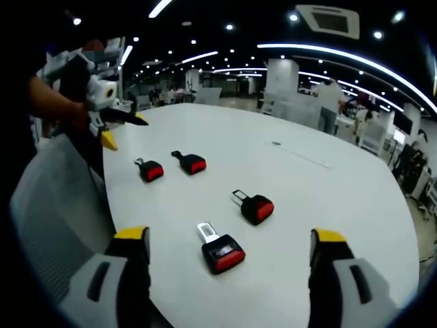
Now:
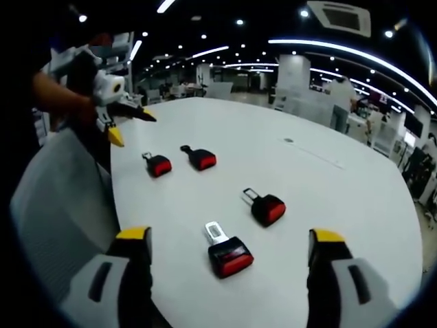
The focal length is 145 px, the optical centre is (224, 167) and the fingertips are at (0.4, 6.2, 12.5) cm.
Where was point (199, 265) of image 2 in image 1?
[194, 263]
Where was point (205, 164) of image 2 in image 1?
[195, 168]
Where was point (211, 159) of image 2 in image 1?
[202, 163]
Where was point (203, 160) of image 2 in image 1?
[193, 164]
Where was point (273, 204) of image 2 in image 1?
[261, 203]
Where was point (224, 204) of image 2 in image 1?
[214, 205]
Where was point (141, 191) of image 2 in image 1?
[134, 195]
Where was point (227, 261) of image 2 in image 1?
[221, 257]
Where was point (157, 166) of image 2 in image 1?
[149, 171]
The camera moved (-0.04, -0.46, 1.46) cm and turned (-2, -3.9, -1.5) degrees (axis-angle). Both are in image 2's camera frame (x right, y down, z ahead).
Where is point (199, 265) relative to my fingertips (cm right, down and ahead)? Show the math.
Same point in image 1: (194, 263)
Lens distortion: significant, but it mostly cancels in the depth
Without the rotation = (194, 263) rotated by (2, 3.9, 1.5) degrees = (202, 254)
Shift in y = 254 − 265 = -11 px
Pixels from centre = 254 − 167 = 87 px
Depth = (focal length × move down − pixels from centre × move ahead) ÷ shift = (145 × (-0.46) − 87 × 1.46) ÷ (-11) = (-66.7 − 127.02) ÷ (-11) = -193.72 ÷ (-11) = 17.6 cm
Right of the camera ≈ -3.6 cm
Down from the camera ≈ 14.4 cm
From the fingertips = (right, down, depth) − fingertips = (-3.6, 14.4, 17.6) − (0.4, 6.2, 12.5) = (-4.0, 8.2, 5.1) cm
If I closed now, would that point be between the fingertips? no
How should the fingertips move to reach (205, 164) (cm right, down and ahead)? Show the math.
Same point in image 1: (195, 168)
Lens distortion: small
Without the rotation = (195, 168) rotated by (2, 3.9, 1.5) degrees = (205, 162)
Shift in y = 162 − 164 = -2 px, too small to triangulate
Estimated depth ≈ 35.4 cm
Right of the camera = (x − centre x) × depth ÷ focal length = (205 − 224) × 35.4 ÷ 145 = -4.6 cm
Down from the camera = (y − centre y) × depth ÷ focal length = (164 − 167) × 35.4 ÷ 145 = -0.7 cm
From the fingertips = (right, down, depth) − fingertips = (-4.6, -0.7, 35.4) − (0.4, 6.2, 12.5) = (-5.0, -6.9, 22.9) cm
If I closed now, would that point be between the fingertips? no
